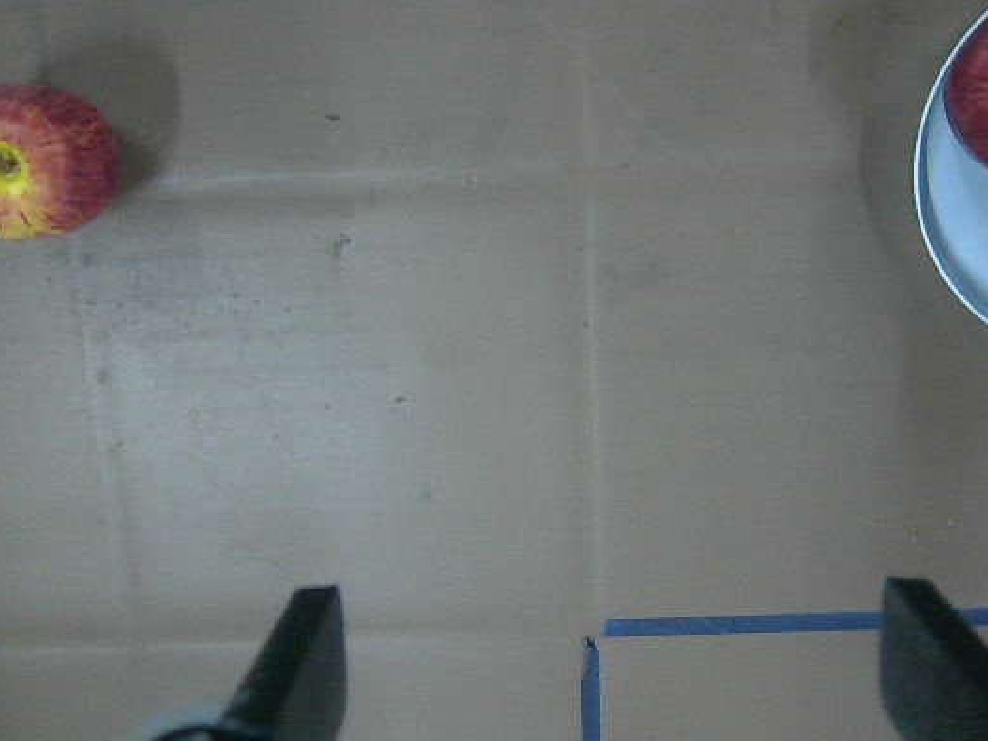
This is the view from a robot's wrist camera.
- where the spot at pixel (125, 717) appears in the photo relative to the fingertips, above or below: below
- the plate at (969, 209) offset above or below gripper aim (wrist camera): up 68 mm
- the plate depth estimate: 403 mm
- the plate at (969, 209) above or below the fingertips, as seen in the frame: above
